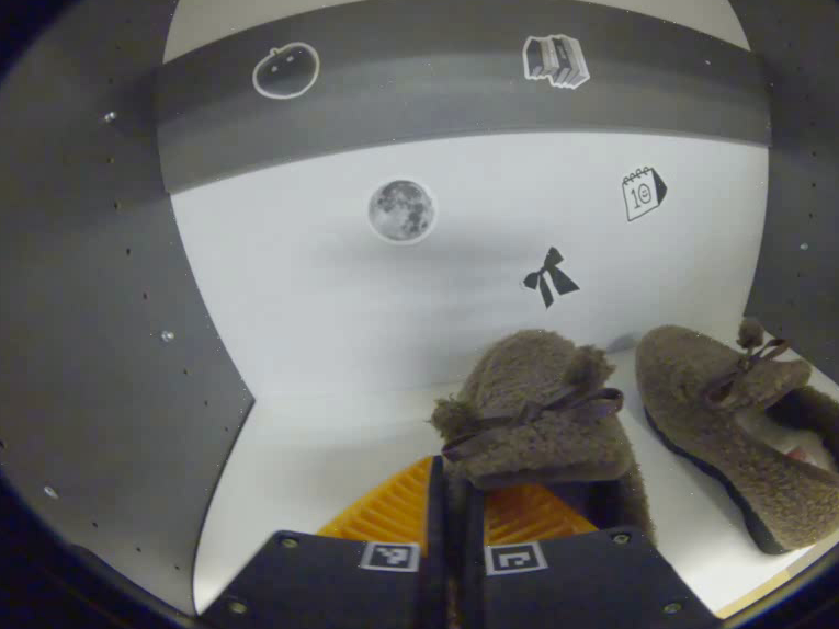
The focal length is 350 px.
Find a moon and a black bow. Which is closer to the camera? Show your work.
Moon: pixel (401, 210), depth ≈ 21.9 cm
Black bow: pixel (555, 275), depth ≈ 24.9 cm
Comparison: 21.9 < 24.9
Closer: moon
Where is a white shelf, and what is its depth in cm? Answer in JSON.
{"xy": [306, 453], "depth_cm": 21.3}
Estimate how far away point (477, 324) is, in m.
0.262
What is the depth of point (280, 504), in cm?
16.5
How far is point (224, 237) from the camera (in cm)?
21.4
